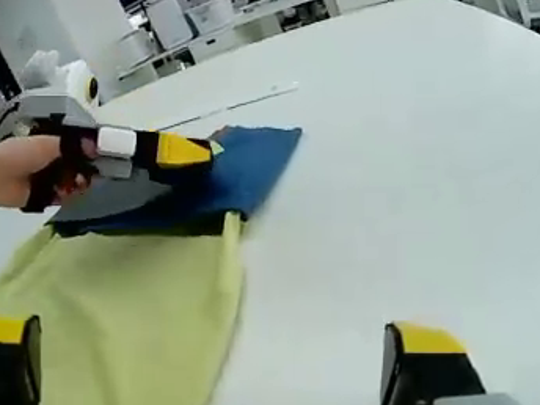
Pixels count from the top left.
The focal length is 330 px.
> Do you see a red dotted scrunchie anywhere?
No.
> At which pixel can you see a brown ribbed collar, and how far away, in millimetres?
The camera can't see the brown ribbed collar from here.
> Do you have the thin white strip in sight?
Yes.
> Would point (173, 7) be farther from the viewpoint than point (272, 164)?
Yes.
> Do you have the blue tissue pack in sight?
No.
